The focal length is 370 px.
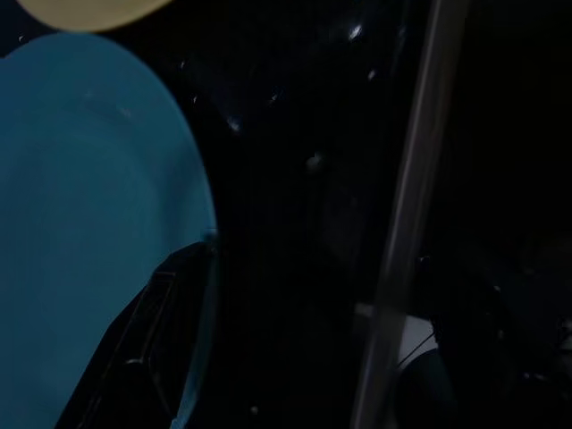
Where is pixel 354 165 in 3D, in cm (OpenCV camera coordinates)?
(2.1, -1.5, 11.3)

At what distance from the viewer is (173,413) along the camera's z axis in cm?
7.6

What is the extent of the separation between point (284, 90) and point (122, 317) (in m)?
0.09

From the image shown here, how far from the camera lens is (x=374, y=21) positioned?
0.11m

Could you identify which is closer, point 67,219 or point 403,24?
point 403,24

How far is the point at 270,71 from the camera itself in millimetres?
126

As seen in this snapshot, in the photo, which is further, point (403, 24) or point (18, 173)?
point (18, 173)

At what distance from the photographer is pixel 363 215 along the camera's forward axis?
112mm

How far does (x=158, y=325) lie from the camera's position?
0.07 m

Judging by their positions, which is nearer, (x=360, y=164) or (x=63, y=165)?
(x=360, y=164)

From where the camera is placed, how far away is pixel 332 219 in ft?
0.38

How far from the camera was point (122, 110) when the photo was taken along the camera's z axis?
0.14 meters

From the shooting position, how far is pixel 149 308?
0.08 m

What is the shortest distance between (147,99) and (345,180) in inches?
3.12

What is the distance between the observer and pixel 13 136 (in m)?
0.18

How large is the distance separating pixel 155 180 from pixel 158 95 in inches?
1.25

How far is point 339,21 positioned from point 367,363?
0.11 m

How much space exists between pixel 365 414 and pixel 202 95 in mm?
125

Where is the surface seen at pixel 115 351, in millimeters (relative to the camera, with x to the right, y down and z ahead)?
(-33, 27, 68)

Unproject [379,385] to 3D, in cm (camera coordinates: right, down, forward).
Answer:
(2.9, 5.4, 11.0)

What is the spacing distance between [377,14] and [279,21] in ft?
0.11
